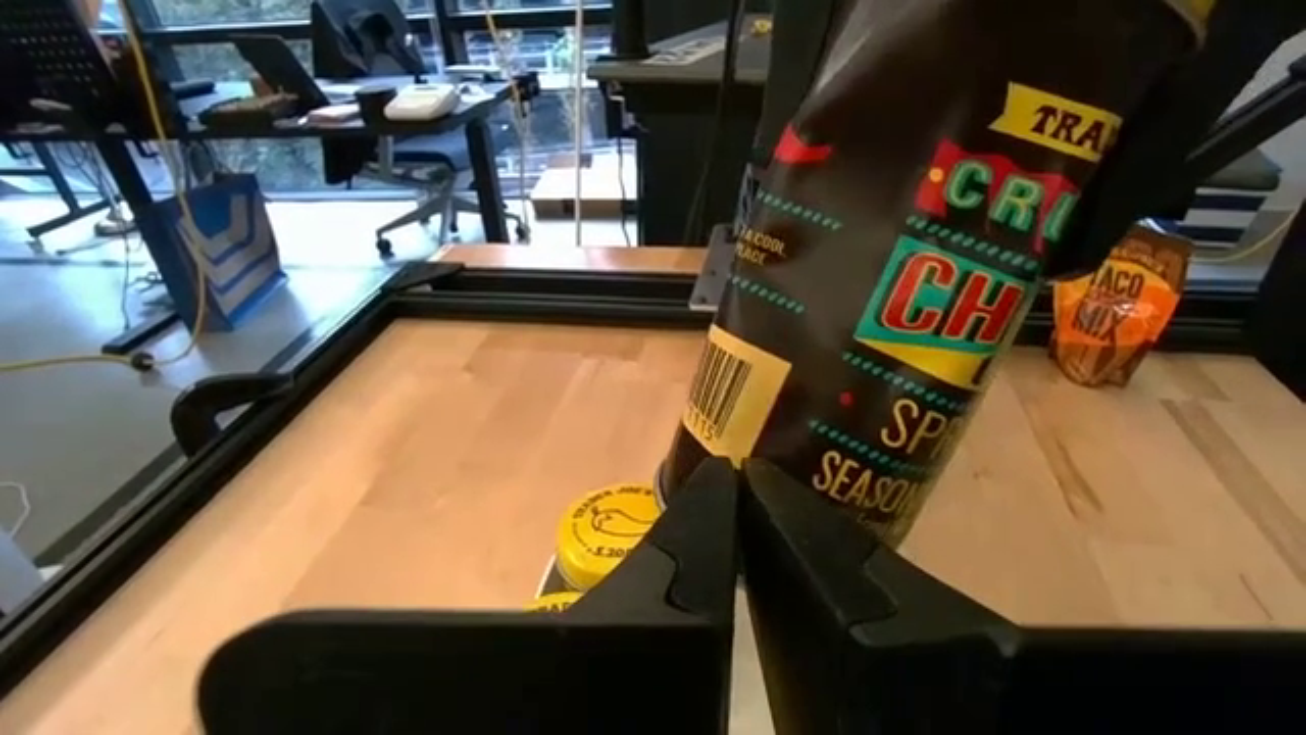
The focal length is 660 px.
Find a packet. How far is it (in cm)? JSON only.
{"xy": [1113, 307], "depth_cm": 44.5}
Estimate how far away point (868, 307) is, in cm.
10.6
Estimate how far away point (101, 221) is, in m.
3.355
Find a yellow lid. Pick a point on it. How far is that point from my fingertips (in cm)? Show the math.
Where the fingertips would meet: pixel (720, 489), depth ≈ 11.0 cm
Yellow lid: pixel (609, 519), depth ≈ 23.3 cm
Forward = object depth - fingertip depth = 23.3 - 11.0 = 12.3 cm
Right of the fingertips ≈ -2.8 cm
Down from the fingertips ≈ 3.2 cm
Distance = sqrt(forward^2 + right^2 + down^2) = sqrt(12.3^2 + (-2.8)^2 + 3.2^2) = 13.0 cm
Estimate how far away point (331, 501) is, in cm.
41.5
